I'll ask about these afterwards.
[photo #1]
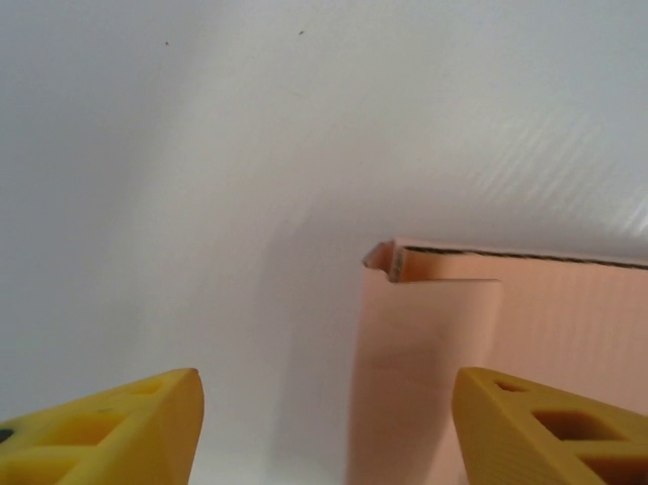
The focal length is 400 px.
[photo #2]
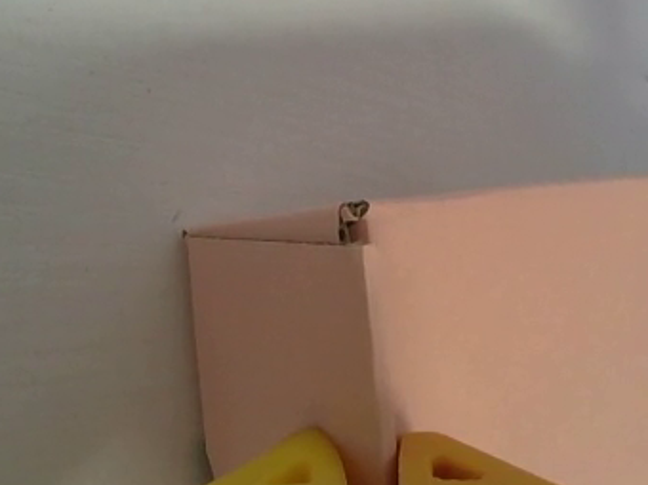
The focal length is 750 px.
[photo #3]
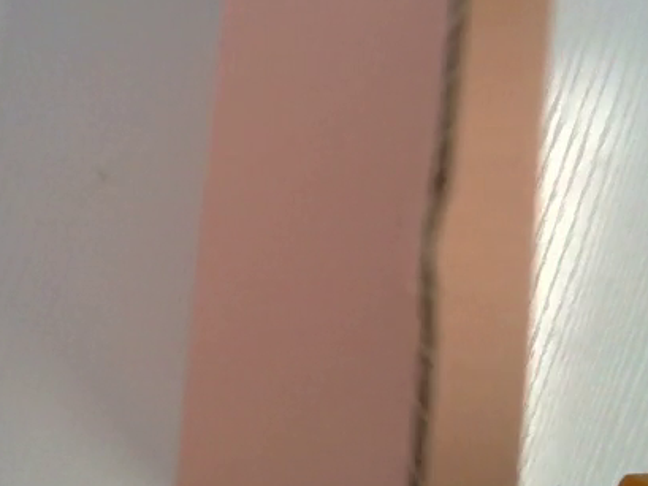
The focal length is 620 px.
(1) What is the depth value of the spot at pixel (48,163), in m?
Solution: About 0.175 metres
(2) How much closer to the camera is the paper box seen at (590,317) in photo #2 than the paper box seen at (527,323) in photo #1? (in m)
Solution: 0.025 metres
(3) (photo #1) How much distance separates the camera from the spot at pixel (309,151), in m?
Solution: About 0.132 metres
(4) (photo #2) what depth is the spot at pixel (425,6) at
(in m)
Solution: About 0.175 metres
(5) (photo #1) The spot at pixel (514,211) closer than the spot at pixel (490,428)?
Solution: No
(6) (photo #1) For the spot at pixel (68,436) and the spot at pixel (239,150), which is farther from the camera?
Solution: The spot at pixel (239,150)
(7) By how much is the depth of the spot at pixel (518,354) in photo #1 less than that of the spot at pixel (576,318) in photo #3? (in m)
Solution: 0.065 metres
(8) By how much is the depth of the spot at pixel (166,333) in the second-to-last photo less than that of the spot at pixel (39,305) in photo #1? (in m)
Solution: 0.042 metres
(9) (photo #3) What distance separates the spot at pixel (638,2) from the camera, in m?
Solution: About 0.199 metres
